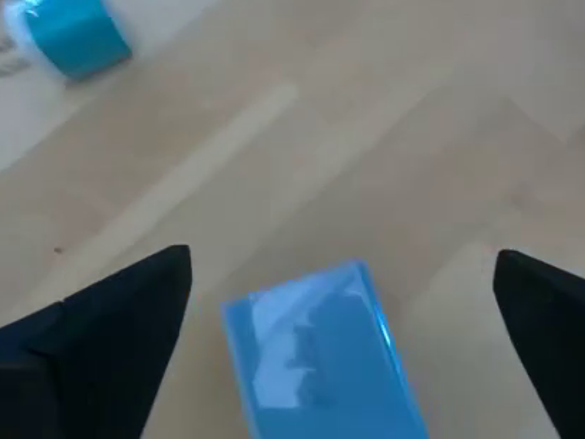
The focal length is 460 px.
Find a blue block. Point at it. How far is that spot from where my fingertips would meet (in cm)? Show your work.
Where the fingertips would meet: pixel (340, 267), depth ≈ 11.0 cm
Blue block: pixel (316, 362), depth ≈ 12.4 cm
Ahead = object depth − fingertip depth = 12.4 − 11.0 = 1.4 cm
Right of the fingertips ≈ -0.5 cm
Down from the fingertips ≈ 2.8 cm
Straight-line distance = √(ahead² + right² + down²) = √(1.4² + (-0.5)² + 2.8²) = 3.2 cm
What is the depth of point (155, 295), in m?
0.088
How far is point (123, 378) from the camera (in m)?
0.077
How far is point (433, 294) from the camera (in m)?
0.153
